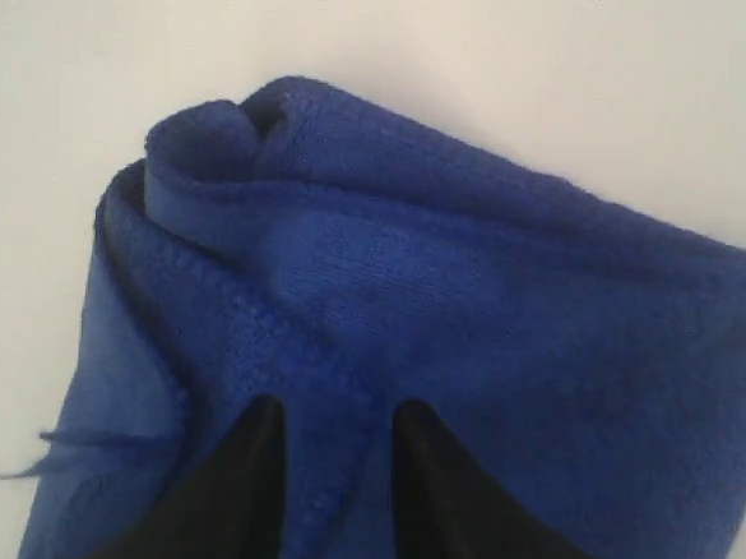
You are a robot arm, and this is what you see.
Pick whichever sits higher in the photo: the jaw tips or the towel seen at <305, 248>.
the towel seen at <305, 248>
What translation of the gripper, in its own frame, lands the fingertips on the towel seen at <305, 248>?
left: 7 mm, then up: 25 mm, then forward: 47 mm
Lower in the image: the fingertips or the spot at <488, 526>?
the spot at <488, 526>
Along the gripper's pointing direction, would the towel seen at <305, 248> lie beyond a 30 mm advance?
yes
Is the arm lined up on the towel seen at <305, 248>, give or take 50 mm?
yes
